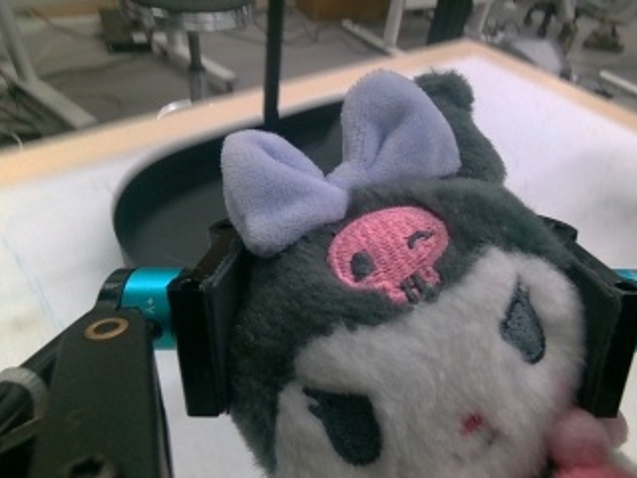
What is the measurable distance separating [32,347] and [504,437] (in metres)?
0.247

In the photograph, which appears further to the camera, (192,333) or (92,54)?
(92,54)

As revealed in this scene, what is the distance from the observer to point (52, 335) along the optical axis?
9.53 inches

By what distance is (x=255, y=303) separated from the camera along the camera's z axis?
0.278 ft

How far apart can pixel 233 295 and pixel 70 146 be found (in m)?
0.346

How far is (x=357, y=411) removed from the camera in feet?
0.233

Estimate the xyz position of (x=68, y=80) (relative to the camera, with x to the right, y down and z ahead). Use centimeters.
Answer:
(-92.2, -58.7, 166.1)

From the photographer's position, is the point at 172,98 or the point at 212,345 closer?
the point at 212,345

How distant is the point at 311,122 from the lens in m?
0.395

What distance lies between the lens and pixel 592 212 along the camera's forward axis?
0.376 m

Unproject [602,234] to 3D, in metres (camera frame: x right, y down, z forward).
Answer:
(0.244, -0.004, 0.354)

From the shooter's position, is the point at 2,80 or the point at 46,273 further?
the point at 2,80

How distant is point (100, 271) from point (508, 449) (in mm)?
266

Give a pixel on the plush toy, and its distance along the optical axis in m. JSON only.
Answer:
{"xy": [405, 299], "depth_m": 0.075}

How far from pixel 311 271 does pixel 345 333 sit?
1.4cm

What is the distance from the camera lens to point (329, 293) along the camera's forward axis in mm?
78

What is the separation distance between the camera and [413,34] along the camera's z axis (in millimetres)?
2373

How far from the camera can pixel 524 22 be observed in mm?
2908
